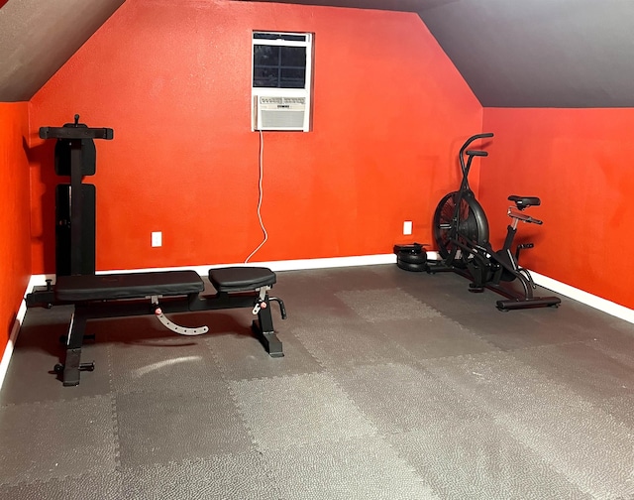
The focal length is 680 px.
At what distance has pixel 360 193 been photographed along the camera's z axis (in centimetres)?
552

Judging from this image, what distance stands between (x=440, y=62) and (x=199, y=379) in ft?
11.5

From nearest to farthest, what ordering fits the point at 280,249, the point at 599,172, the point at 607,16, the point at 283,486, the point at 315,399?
the point at 283,486, the point at 315,399, the point at 607,16, the point at 599,172, the point at 280,249

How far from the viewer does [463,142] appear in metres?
5.75

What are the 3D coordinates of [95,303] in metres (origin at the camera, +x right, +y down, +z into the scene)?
(-1.22, 0.29, 3.73)

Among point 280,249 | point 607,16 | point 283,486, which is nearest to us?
point 283,486

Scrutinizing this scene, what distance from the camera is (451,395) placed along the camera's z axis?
10.5 feet

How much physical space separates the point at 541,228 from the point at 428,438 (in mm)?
2802

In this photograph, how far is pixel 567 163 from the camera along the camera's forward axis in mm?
4836

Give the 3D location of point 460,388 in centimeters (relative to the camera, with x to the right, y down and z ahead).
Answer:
(69, 67, 328)

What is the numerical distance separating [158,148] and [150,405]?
2404 mm

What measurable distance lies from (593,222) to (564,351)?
1198 millimetres

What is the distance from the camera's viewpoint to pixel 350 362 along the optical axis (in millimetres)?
3580

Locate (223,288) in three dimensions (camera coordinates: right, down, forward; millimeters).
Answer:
(-491, 200, 3551)

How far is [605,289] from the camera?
179 inches

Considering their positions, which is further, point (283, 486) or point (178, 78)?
point (178, 78)

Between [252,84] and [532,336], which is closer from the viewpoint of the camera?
[532,336]

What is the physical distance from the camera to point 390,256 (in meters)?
5.71

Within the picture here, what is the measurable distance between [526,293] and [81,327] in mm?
2867

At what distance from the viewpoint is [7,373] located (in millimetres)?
3297

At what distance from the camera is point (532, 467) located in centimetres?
257

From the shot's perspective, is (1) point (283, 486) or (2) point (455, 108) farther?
(2) point (455, 108)

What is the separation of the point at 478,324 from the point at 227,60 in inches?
103
